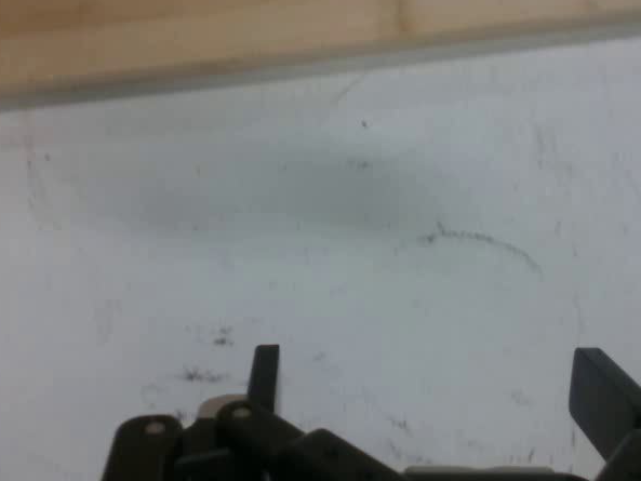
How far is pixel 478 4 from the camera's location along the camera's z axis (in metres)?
0.296

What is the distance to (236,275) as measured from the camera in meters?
0.303

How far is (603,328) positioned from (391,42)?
0.159 meters

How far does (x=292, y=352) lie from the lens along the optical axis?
0.988 feet

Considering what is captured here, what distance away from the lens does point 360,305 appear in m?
0.300

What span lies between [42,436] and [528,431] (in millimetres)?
224

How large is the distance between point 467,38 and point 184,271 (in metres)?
0.167

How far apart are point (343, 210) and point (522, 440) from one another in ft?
0.429

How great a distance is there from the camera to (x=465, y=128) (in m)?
0.298

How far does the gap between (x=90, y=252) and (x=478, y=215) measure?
0.181 m

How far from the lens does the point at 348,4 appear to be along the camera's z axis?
29.9 centimetres

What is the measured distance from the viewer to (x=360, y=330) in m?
0.299

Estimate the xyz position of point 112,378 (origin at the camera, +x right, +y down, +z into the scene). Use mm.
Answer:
(-97, 65, 306)

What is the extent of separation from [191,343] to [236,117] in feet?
0.352

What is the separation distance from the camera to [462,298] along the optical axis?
0.297m

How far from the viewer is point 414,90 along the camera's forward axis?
0.982 ft

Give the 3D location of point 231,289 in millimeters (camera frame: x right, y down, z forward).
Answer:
(-41, 23, 303)

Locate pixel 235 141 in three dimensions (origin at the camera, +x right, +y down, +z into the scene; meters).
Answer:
(-0.040, -0.046, 0.304)
